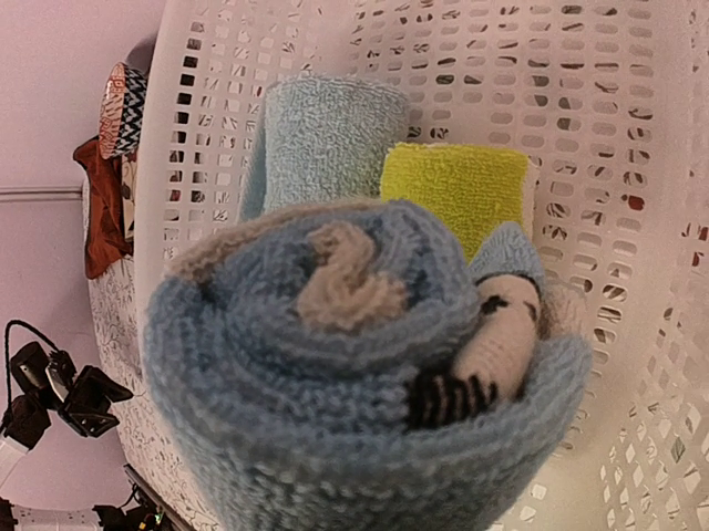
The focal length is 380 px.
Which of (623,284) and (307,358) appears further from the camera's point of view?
(623,284)

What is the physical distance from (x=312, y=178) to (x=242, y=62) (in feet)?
0.323

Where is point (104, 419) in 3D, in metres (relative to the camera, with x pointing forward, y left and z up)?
(0.422, 0.358, -0.223)

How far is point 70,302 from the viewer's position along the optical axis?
2.478ft

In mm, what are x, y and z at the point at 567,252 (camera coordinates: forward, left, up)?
(144, -90, 4)

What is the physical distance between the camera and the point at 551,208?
14.7cm

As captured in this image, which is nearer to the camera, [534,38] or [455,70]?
[534,38]

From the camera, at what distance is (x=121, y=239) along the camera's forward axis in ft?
1.562

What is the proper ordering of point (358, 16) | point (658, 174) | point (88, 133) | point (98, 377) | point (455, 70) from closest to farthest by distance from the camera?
point (658, 174) → point (455, 70) → point (358, 16) → point (98, 377) → point (88, 133)

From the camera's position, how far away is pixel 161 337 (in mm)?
61

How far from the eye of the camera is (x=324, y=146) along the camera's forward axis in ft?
0.475

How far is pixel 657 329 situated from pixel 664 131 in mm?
81

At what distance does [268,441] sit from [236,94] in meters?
0.189

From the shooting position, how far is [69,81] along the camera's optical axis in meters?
0.370

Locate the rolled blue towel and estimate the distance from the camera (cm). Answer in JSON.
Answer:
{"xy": [367, 375], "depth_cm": 6.1}

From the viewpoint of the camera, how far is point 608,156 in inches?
5.04

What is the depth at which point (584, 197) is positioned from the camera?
137mm

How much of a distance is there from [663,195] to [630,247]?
0.026 meters
